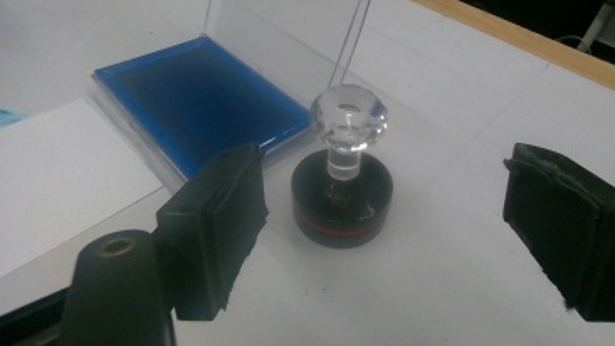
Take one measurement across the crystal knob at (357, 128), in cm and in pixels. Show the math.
Actual span ≈ 3.0 cm
Edges: (323, 139), (387, 119)
Span in the image = √((387 − 323)² + (139 − 119)²) = 67 px
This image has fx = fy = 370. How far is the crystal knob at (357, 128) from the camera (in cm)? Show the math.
Depth = focal length × actual span ÷ span in the image = 370 × 3.0 ÷ 67 = 16.6 cm
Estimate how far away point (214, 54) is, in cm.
27.5
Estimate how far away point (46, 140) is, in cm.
21.9
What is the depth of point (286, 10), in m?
0.258
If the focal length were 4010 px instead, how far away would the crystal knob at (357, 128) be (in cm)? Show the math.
Depth = focal length × actual span ÷ span in the image = 4010 × 3.0 ÷ 67 = 179.6 cm
